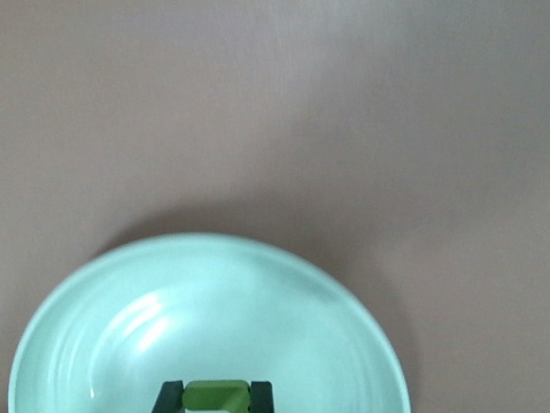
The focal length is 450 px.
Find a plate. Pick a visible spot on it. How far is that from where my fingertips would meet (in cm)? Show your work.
Where the fingertips would meet: at (216, 403), depth ≈ 16.4 cm
Plate: at (186, 307), depth ≈ 22.5 cm
Forward = object depth - fingertip depth = 22.5 - 16.4 = 6.1 cm
Right of the fingertips ≈ -1.9 cm
Down from the fingertips ≈ -2.6 cm
Total distance = √(forward² + right² + down²) = √(6.1² + (-1.9)² + (-2.6)²) = 6.9 cm
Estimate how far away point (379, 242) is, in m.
0.219
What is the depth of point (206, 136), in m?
0.212
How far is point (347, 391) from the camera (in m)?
0.228
